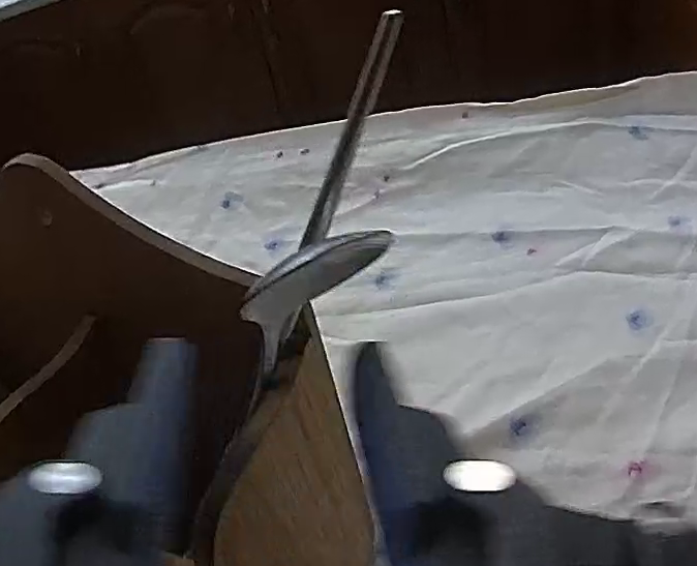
What's the range from the camera to point column 206, row 214? Give it in cm. Answer in a sentence.
Point column 206, row 214 sits about 43.2 cm away.
Which object, point column 273, row 304 or point column 676, row 352, has more distance to the camera? Answer in a sentence.
Point column 676, row 352 is the more distant one.
Point column 446, row 460 closer than point column 511, row 462? Return a boolean.
True
Estimate the distance from the camera to point column 615, row 333. Give it in cm. Tell me briefly.
29.5 cm or so.
